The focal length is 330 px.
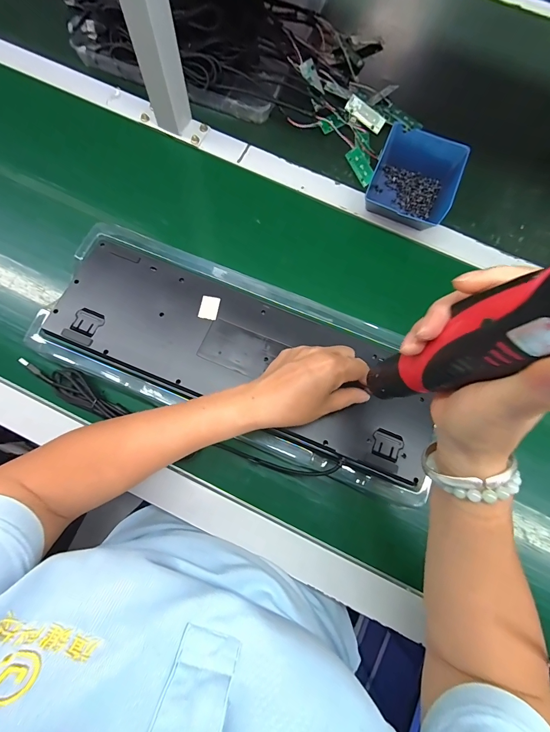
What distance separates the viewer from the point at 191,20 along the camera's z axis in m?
0.482

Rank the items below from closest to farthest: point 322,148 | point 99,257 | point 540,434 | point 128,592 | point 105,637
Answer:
1. point 105,637
2. point 128,592
3. point 99,257
4. point 540,434
5. point 322,148

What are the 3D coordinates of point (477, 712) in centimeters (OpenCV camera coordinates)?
(13.1, 22.5, 21.5)

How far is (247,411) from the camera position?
0.285m

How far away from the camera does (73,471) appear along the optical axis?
26.9 cm

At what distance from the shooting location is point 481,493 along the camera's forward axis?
0.672 feet

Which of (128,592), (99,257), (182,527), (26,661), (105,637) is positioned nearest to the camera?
(26,661)

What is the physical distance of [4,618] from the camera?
19.0cm

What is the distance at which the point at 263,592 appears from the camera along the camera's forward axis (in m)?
0.299

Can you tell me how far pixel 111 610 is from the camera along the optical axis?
0.683ft

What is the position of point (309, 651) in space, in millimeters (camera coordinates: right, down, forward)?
(24, 202, 234)

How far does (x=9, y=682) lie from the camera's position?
0.162 meters

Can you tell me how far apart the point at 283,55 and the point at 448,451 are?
1.946ft

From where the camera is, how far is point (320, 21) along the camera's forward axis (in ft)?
1.731

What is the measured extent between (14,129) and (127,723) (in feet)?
3.738

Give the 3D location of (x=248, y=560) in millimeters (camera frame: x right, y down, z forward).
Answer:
(-25, 188, 320)

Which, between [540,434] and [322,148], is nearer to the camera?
[540,434]

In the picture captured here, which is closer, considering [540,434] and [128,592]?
[128,592]

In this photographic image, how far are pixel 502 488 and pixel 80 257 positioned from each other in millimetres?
467

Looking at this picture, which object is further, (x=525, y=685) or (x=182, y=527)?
(x=182, y=527)

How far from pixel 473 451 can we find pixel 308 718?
0.607 feet

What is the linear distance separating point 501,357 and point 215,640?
0.791 ft

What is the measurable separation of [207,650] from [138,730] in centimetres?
4.9
